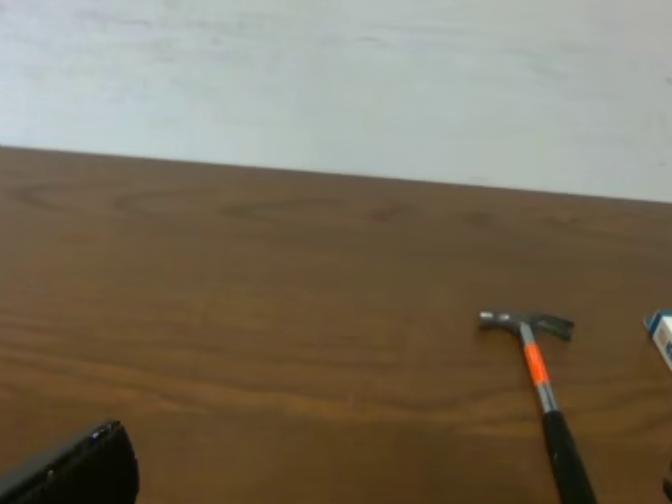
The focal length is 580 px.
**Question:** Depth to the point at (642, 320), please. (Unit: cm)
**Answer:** 41.1 cm

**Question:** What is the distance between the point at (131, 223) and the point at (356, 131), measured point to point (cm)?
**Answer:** 23.4 cm

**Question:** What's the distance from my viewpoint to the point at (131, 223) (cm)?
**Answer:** 50.9 cm

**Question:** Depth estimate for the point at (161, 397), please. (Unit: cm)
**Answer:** 33.7 cm

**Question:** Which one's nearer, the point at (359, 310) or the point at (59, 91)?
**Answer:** The point at (359, 310)

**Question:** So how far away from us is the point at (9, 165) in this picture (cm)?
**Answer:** 60.2 cm

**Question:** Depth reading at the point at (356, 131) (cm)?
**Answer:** 59.1 cm

